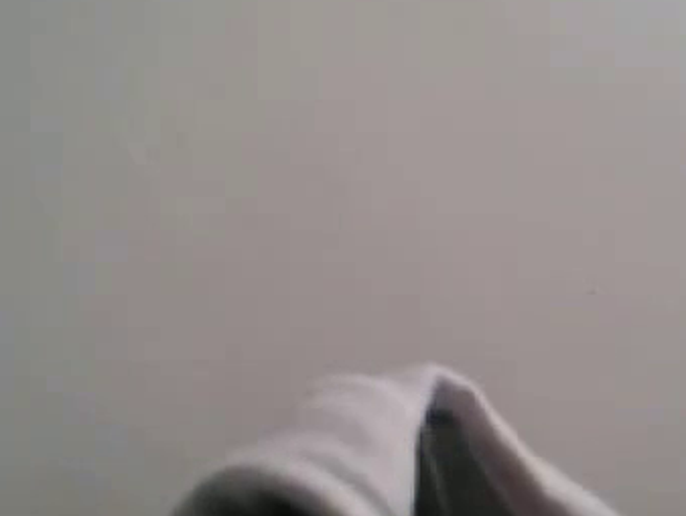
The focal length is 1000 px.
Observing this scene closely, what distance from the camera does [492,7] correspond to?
59.9 centimetres

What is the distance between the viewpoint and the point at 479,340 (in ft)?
1.896

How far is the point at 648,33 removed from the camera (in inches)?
25.50

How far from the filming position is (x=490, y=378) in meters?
0.580

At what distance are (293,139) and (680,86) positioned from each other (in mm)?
279

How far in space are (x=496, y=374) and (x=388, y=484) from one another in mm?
491

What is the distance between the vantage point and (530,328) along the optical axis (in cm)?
59.4

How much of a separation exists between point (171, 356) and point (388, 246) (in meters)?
0.134

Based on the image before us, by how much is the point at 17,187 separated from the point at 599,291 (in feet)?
1.136

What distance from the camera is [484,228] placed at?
0.585 m

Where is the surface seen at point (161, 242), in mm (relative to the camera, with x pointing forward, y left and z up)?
(523, 94, 8)

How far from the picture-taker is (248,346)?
0.530 meters

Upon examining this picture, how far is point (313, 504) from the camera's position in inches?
3.65

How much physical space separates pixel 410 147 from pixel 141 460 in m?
0.225

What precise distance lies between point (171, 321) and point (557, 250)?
23.8 centimetres

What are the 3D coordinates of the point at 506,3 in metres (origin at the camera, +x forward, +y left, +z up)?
(0.603, -0.100, 0.156)

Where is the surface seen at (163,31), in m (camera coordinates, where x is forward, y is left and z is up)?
(0.530, 0.095, 0.120)

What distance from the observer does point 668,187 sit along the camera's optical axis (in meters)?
0.649
